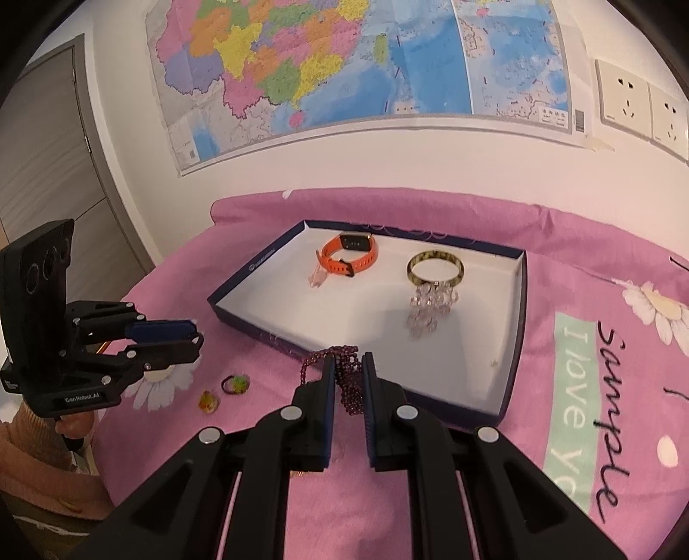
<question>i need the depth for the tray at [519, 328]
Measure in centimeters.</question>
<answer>17.2 cm</answer>
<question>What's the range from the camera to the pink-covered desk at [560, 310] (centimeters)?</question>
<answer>19.3 cm</answer>
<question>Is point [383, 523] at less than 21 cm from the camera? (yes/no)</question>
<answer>yes</answer>
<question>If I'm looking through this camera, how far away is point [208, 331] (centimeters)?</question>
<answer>27.8 cm</answer>
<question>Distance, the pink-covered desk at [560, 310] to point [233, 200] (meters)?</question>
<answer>0.647 m</answer>
